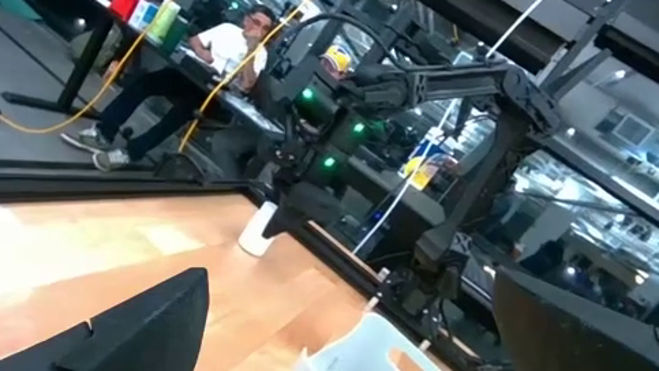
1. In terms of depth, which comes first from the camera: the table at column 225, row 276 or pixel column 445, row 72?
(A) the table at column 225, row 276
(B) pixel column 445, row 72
(A)
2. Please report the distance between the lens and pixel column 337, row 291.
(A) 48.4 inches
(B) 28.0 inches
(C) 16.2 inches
(B)
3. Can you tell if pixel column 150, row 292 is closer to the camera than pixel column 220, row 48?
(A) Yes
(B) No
(A)
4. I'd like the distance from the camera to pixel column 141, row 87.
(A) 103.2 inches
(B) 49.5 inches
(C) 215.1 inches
(A)
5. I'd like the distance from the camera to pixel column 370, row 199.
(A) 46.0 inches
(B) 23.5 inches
(A)
